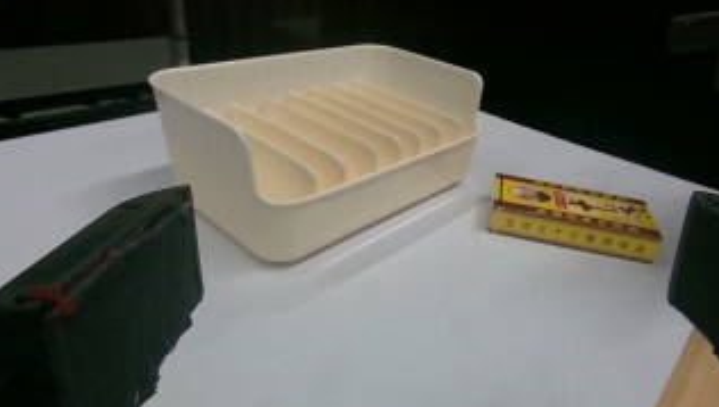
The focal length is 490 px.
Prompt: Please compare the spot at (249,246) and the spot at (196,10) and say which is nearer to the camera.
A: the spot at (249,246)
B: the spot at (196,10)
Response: A

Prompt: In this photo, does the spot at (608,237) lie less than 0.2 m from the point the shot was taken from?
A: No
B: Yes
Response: A

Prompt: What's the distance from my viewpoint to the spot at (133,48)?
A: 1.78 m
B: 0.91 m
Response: A

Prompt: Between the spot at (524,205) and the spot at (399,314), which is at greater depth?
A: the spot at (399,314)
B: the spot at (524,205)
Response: B

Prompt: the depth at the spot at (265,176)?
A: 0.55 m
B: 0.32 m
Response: B

